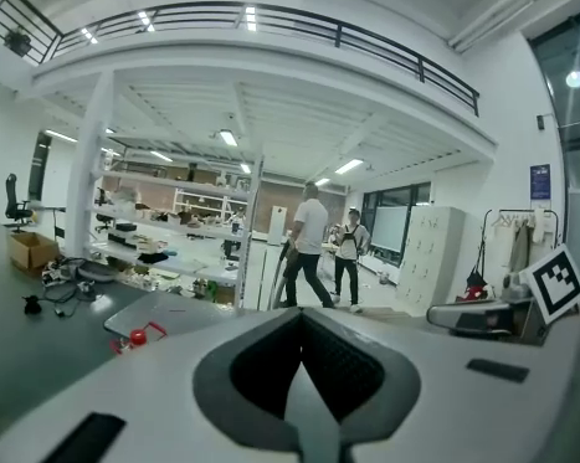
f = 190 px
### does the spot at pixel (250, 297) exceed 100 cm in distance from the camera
Yes.

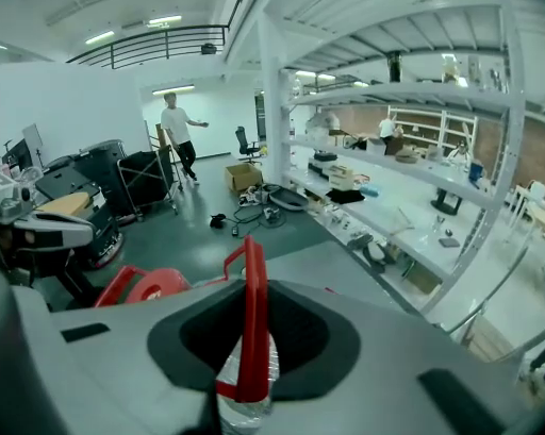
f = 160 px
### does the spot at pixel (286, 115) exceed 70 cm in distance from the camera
Yes.

